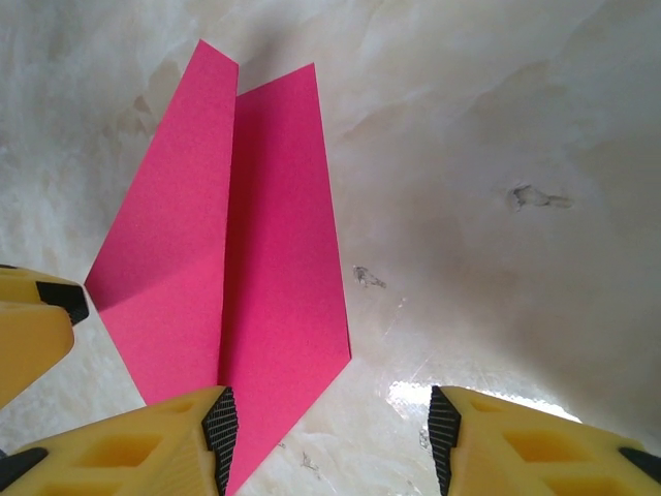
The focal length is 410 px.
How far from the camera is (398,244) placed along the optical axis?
12.1cm

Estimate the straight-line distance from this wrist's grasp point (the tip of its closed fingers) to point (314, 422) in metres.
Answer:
0.066

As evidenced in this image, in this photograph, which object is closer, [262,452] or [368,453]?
[368,453]

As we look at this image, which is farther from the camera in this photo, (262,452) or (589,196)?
(262,452)

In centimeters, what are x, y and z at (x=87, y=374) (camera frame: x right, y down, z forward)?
(-16.8, 8.4, 27.7)

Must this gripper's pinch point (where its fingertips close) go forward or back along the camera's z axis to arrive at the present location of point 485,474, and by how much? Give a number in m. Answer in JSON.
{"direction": "back", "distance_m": 0.031}

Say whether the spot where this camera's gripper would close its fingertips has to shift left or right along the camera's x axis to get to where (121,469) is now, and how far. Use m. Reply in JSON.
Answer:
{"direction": "left", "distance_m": 0.031}

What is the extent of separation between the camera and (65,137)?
0.809 feet

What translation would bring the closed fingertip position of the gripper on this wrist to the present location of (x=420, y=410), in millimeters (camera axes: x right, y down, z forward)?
(27, 13, 31)

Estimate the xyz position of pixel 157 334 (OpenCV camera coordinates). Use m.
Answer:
(-0.070, 0.033, 0.164)

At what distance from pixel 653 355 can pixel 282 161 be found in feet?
0.382

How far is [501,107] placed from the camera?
9.9 centimetres

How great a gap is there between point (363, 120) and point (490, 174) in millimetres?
42

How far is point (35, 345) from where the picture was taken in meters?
0.120

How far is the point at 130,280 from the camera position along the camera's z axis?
0.516ft

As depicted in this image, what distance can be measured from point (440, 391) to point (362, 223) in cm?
5.8

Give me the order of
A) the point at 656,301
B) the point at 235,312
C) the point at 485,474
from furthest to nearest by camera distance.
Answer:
1. the point at 235,312
2. the point at 656,301
3. the point at 485,474

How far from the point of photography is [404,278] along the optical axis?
0.121 m

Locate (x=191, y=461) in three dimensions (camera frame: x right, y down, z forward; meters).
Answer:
(-0.024, 0.035, 0.068)

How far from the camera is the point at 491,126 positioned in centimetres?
10.1

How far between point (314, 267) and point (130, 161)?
0.126m

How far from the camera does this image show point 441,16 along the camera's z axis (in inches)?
4.11

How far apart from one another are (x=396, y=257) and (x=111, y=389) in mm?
225

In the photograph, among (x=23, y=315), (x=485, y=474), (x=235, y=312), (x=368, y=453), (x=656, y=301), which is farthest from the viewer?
(x=235, y=312)

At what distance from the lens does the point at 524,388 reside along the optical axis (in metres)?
0.105

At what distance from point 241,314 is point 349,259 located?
0.190 feet

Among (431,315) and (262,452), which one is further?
(262,452)
